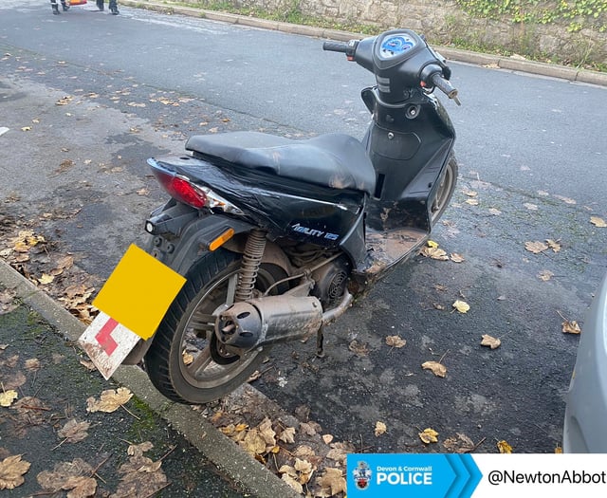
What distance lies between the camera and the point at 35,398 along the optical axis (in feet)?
7.87

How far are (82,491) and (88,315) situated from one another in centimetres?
117

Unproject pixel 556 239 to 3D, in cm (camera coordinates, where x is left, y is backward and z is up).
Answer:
(-195, -388, 7)

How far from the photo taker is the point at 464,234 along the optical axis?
3943mm

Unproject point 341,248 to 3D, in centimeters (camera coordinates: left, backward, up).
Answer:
(-19, -249, 0)

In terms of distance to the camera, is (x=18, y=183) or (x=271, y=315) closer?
(x=271, y=315)

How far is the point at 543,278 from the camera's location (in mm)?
3453

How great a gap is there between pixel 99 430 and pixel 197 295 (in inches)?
32.8

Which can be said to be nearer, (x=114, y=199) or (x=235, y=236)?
(x=235, y=236)

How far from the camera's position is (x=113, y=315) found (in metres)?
1.97

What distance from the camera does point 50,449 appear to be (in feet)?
7.11

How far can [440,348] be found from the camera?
285 centimetres

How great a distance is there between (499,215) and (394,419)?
2.41 metres

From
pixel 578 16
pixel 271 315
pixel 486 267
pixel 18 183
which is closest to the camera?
pixel 271 315

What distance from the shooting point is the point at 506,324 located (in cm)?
303

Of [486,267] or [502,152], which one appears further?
[502,152]

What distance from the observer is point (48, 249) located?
3520 mm

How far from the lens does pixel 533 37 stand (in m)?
9.17

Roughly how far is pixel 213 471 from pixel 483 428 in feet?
4.11

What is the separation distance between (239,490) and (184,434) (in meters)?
0.38

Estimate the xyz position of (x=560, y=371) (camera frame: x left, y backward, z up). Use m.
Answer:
(-1.38, -2.71, -0.66)

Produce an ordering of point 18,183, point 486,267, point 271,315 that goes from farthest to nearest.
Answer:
point 18,183 → point 486,267 → point 271,315

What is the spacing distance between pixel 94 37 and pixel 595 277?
9.97 m
